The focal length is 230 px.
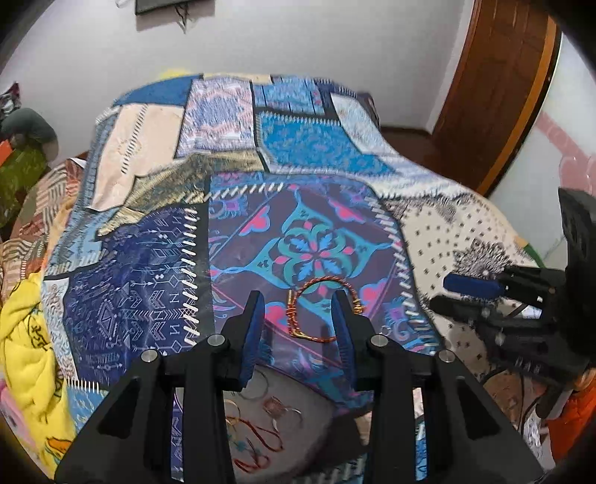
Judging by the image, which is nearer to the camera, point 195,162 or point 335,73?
point 195,162

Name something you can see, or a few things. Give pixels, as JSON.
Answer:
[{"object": "yellow blanket", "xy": [25, 335]}, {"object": "small silver ring", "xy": [386, 328]}, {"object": "orange-and-gold bangle", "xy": [294, 325]}, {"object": "wooden door", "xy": [494, 93]}]

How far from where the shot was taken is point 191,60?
0.831 metres

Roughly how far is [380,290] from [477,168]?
1.911m

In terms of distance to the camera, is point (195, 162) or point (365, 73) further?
point (365, 73)

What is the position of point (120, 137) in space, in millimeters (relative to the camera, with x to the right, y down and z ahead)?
(-370, -213, 330)

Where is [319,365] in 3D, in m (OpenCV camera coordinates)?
(0.015, 0.094, 0.154)

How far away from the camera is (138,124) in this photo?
0.360 meters

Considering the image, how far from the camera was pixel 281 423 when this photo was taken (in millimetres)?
106

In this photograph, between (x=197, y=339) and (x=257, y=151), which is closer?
(x=197, y=339)

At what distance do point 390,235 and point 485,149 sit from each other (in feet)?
6.031

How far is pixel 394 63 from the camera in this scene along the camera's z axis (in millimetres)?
1184

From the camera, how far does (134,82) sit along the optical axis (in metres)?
0.762

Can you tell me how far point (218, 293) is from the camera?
17.3cm

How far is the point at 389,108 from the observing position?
5.025 feet

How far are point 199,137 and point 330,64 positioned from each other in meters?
1.206

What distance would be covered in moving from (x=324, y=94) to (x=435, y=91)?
1.695 m

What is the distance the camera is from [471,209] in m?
0.268
